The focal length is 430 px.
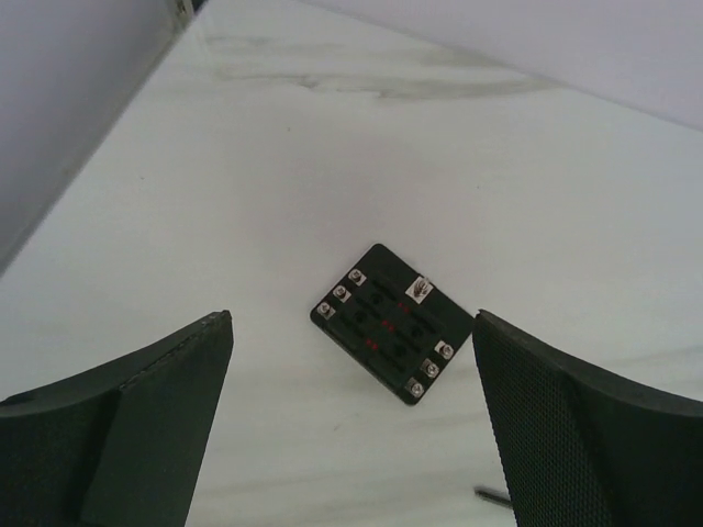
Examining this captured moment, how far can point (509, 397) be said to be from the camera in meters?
0.111

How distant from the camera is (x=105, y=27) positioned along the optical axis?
0.322m

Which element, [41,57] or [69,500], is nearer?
[69,500]

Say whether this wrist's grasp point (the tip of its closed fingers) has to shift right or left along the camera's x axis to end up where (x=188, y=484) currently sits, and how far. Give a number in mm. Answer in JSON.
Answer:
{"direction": "left", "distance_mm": 39}

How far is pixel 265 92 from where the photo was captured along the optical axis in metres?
0.339

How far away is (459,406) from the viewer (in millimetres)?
259

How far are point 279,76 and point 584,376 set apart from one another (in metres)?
0.331

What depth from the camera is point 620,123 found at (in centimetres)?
34.7

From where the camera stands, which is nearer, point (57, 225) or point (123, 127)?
point (57, 225)

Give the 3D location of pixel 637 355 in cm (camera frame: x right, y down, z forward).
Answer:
(18.6, 5.8, 27.7)

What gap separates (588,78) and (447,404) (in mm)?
289

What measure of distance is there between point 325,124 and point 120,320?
0.200 meters

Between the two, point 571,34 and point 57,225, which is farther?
point 571,34

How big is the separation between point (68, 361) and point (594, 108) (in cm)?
42.7

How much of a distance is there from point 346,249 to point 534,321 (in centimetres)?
13.3

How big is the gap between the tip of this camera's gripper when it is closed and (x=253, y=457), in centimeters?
13.9

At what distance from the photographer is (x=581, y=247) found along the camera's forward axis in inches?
11.94

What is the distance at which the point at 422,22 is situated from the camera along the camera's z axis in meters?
0.363

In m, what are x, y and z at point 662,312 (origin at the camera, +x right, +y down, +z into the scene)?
(0.211, 0.032, 0.289)

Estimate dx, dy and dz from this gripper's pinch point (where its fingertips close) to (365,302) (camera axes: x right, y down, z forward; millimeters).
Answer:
(15, 5, 120)

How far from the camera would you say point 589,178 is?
1.067 ft

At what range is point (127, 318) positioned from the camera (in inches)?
10.51

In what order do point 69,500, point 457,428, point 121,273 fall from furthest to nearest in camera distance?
1. point 121,273
2. point 457,428
3. point 69,500

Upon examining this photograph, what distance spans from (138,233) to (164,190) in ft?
0.117

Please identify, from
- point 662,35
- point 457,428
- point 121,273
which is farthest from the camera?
point 662,35

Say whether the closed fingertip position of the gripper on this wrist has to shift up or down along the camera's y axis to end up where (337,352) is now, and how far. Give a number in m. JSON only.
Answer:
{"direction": "down", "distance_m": 0.036}

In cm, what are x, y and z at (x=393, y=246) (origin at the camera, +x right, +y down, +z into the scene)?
(2.9, -1.3, 29.5)
